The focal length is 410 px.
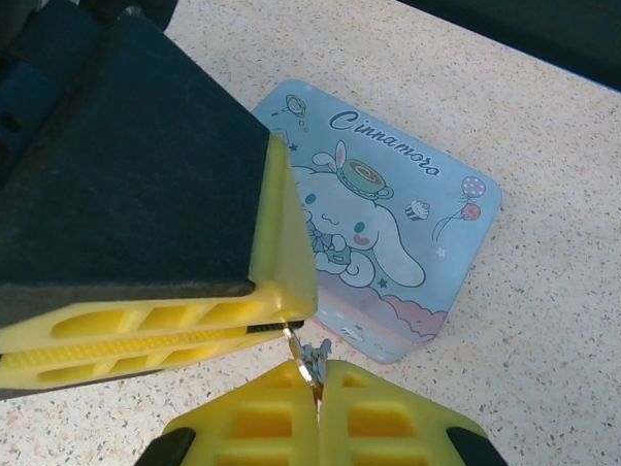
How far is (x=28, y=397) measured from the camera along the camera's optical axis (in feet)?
0.827

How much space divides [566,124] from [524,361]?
0.840ft

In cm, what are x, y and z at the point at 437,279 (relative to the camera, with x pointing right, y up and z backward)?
(7.3, -2.7, -22.9)

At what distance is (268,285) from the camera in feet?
0.212

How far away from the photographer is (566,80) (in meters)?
0.434

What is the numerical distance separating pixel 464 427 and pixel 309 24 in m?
0.465

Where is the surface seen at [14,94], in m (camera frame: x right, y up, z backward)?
(-0.043, 0.020, -0.058)

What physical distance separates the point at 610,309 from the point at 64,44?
0.378 metres

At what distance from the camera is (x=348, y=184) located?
256 millimetres

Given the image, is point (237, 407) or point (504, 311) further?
point (504, 311)

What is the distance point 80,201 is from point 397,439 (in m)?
0.056

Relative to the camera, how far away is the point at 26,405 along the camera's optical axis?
0.820 feet

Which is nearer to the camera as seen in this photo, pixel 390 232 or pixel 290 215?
pixel 290 215

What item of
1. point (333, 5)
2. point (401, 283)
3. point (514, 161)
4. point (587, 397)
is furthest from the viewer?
point (333, 5)

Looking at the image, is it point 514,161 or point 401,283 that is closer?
point 401,283

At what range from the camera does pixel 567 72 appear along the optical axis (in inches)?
17.35

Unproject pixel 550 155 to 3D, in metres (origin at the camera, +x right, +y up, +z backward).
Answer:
(0.229, 0.074, -0.381)

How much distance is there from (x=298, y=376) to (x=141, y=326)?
3.4 cm

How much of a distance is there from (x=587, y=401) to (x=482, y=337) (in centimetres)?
8.1

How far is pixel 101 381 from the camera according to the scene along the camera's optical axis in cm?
8.6

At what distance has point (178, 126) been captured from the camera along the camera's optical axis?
0.067m

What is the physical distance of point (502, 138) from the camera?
1.270 ft

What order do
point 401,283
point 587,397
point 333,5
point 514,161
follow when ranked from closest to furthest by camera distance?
1. point 401,283
2. point 587,397
3. point 514,161
4. point 333,5
